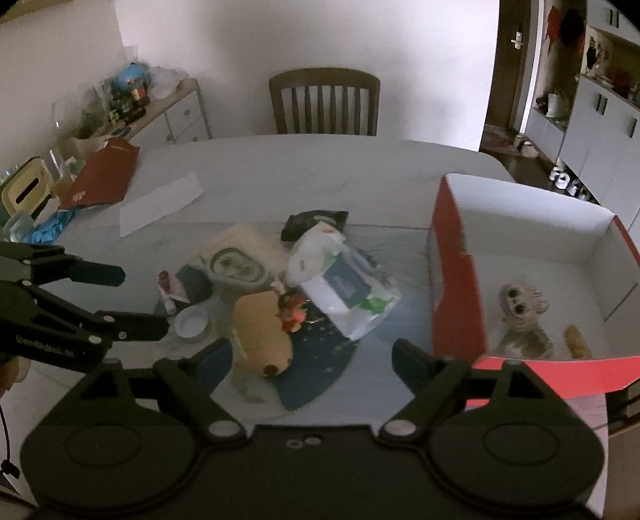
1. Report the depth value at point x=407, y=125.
45.3 inches.
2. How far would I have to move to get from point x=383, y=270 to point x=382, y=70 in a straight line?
41.3 inches.
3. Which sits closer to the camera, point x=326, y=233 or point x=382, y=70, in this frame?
Point x=326, y=233.
